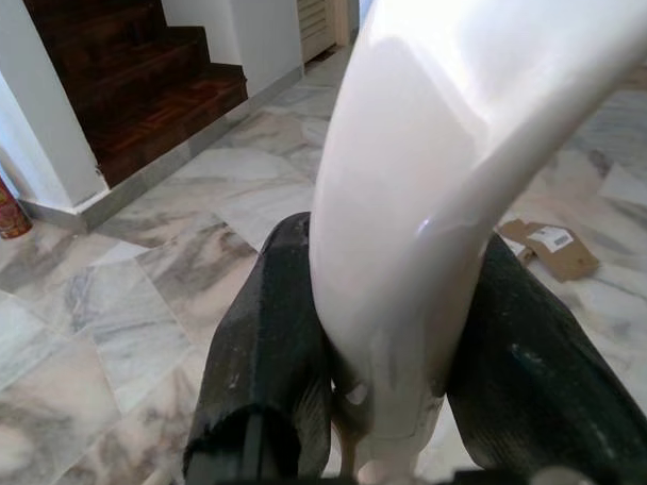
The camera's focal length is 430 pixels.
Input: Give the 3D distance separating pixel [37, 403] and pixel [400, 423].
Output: 45.3 inches
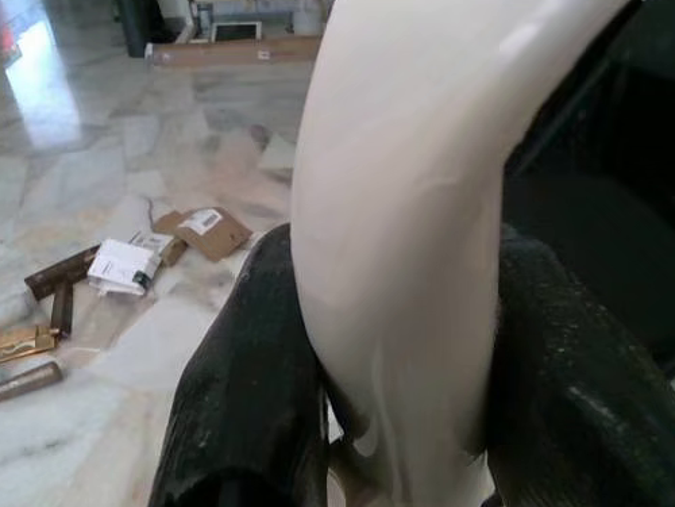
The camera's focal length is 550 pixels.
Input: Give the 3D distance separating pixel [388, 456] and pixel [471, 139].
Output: 1.5 inches
